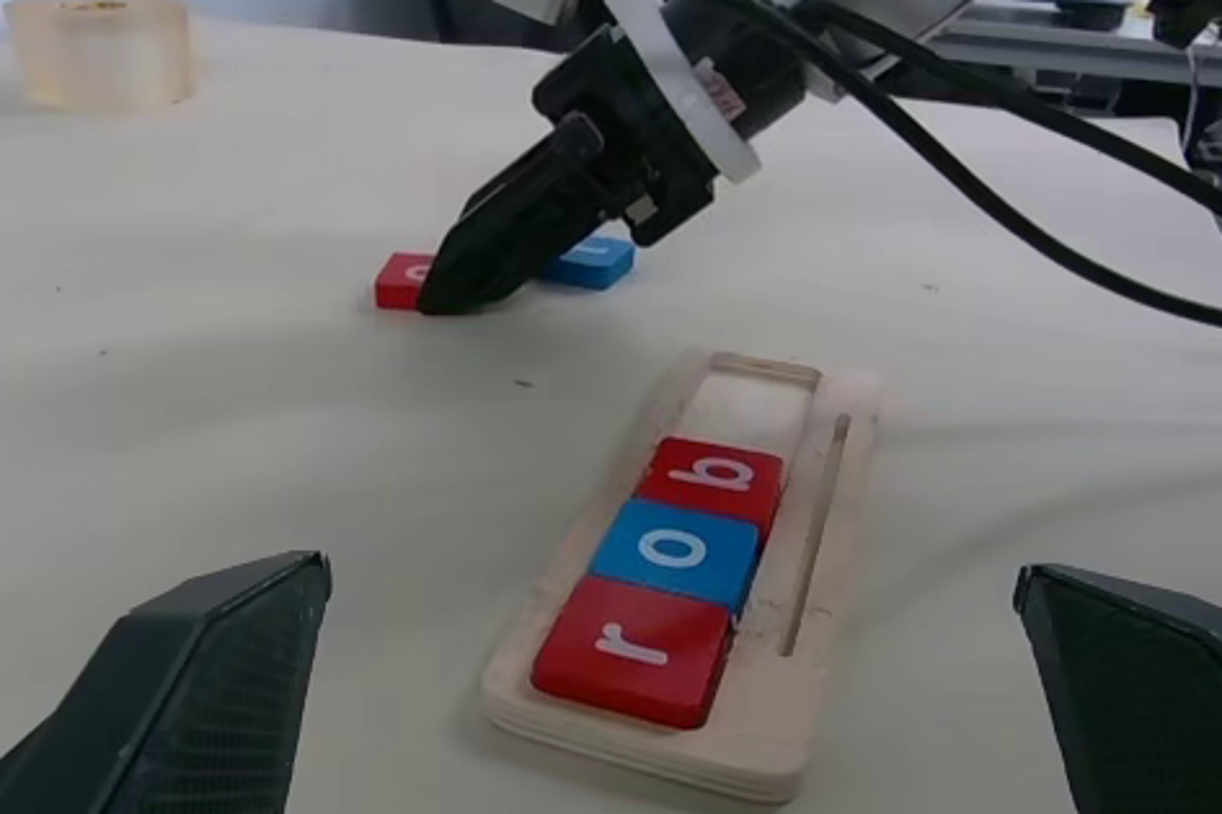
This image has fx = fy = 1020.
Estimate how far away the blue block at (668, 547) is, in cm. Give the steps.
Real size ≈ 3.4 cm
Edge pixels: (611, 531), (752, 571)
Apparent size = √((752 − 611)² + (571 − 531)²) = 147 px
Distance = focal length × real size ÷ apparent size = 1020 × 3.4 ÷ 147 = 23.6 cm
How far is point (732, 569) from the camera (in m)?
0.227
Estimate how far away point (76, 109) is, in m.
0.580
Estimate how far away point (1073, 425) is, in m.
0.316
